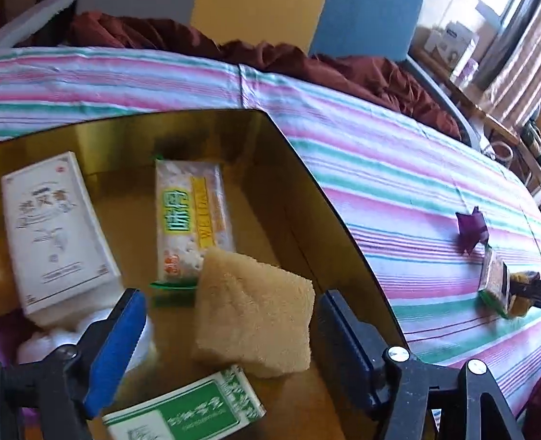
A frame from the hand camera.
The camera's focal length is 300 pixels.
If I'm looking through this camera, how far away is the white box seen at (55, 227)? Answer: 12 centimetres
